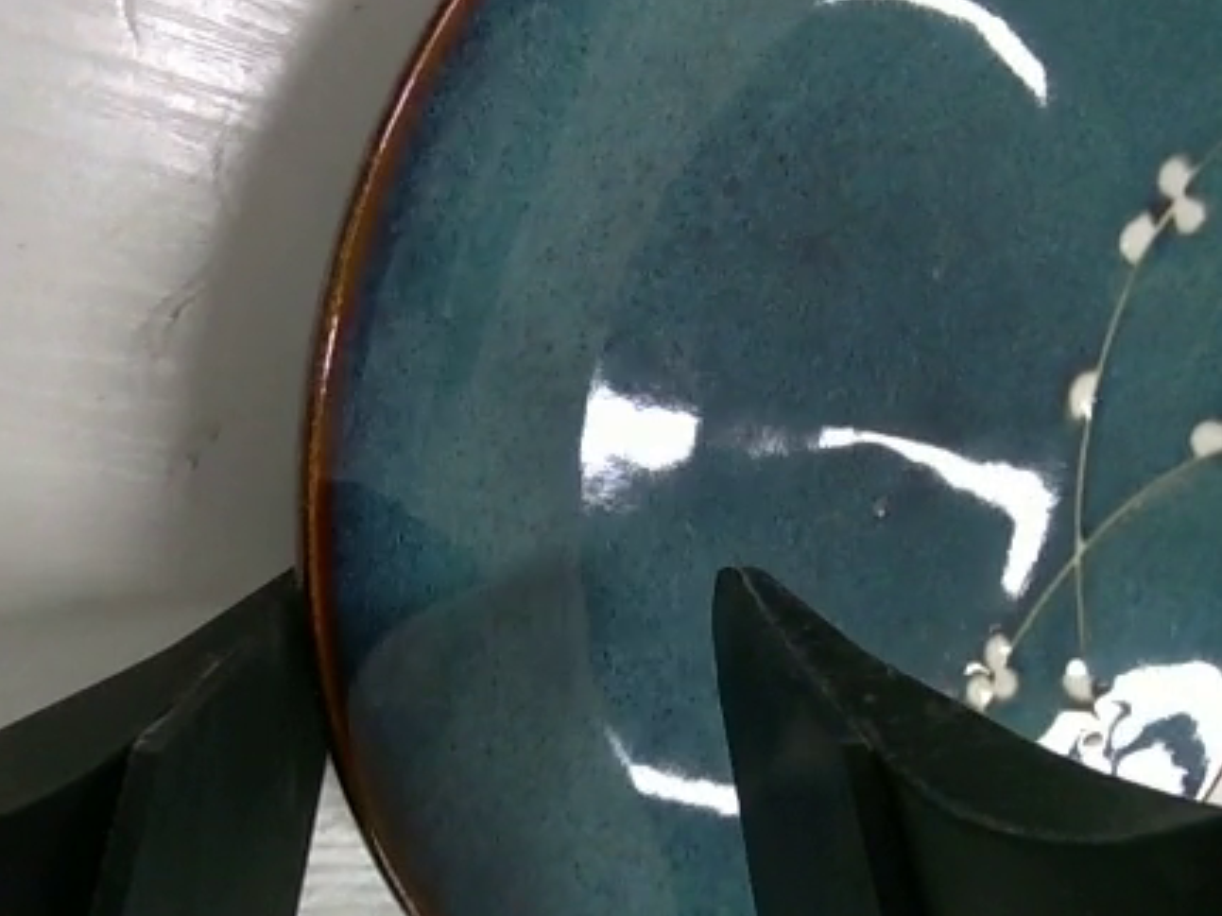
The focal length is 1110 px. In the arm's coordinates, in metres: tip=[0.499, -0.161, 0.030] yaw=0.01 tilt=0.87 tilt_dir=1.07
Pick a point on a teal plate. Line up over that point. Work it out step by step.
Teal plate: pixel (857, 214)
Spot straight below the gripper: (518, 582)
Error right in the image ≈ 0.060 m
Error up in the image ≈ 0.050 m
Image right, in the arm's axes = (cos(yaw), sin(yaw)) = (cos(0.01), sin(0.01)) = (1.000, 0.010)
Image up, in the arm's axes = (-sin(yaw), cos(yaw)) = (-0.010, 1.000)
Move = error right · image right + error up · image up = 0.060 · (1.000, 0.010) + 0.050 · (-0.010, 1.000) = (0.059, 0.051) m
Goal = tip + move = (0.499, -0.161) + (0.059, 0.051) = (0.558, -0.110) m
Distance to move = √(0.059² + 0.051²) = 0.078 m
Lined up to begin with (within 0.02 m)? 0.078 ≥ 0.02, so no
